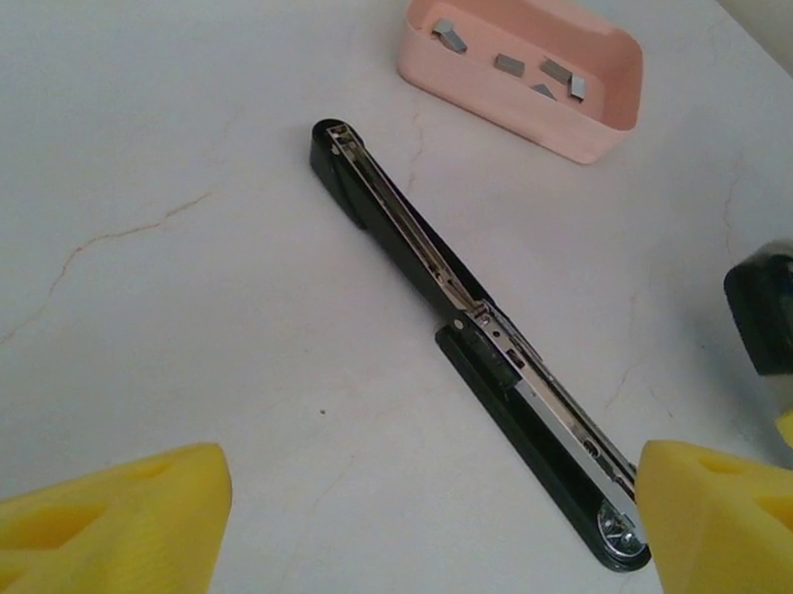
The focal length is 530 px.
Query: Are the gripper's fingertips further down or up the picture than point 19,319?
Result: In the picture, the gripper's fingertips appear further down.
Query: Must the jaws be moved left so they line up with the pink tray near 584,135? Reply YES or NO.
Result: NO
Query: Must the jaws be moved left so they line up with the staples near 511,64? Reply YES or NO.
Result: NO
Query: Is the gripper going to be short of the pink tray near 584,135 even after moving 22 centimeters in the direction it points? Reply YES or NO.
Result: YES
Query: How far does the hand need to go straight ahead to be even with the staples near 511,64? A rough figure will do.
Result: The staples near 511,64 is 38 centimeters ahead.
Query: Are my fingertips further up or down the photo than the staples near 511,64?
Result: The fingertips are further down in the photo.
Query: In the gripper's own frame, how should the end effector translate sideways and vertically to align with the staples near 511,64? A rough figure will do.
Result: Move 7 centimeters to the right and 4 centimeters up.
